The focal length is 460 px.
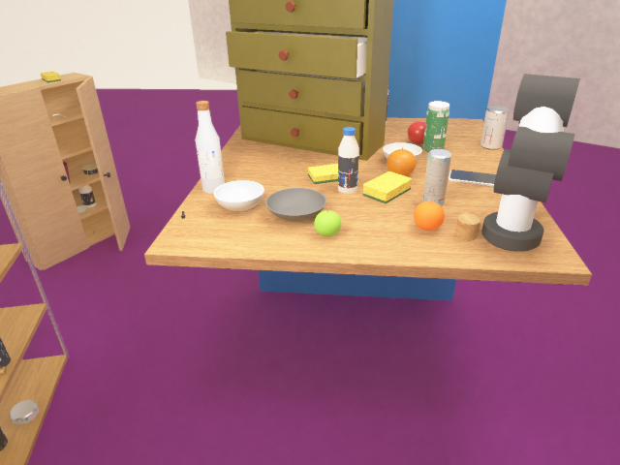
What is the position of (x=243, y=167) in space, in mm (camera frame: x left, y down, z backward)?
(196, -194, -1371)

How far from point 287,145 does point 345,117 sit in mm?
235

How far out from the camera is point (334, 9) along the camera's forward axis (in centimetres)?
122.0

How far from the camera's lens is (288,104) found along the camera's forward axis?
1.419 metres

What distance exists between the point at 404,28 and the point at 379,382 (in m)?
1.285

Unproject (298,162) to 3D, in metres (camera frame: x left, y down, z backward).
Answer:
(0.034, -0.212, -1.395)

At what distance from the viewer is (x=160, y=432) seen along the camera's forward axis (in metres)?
1.592

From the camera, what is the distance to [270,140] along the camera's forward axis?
5.014ft

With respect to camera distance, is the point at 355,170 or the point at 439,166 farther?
the point at 355,170

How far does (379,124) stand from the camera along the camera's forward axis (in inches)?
56.05

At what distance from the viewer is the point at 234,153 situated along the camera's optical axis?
4.812 feet

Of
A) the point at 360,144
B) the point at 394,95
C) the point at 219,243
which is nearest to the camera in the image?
the point at 219,243

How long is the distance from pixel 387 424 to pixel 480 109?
3.874ft

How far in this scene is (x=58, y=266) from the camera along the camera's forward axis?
246.5 cm

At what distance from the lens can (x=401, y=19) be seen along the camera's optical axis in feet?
5.197

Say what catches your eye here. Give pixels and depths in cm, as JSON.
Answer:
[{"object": "sponge", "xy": [387, 187], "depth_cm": 115.9}, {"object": "jar", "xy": [436, 126], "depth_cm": 139.2}, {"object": "bowl", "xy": [295, 203], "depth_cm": 114.7}, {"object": "bottle", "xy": [348, 162], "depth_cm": 116.2}]

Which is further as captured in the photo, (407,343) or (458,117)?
(407,343)

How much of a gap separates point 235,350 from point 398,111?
115.3 cm
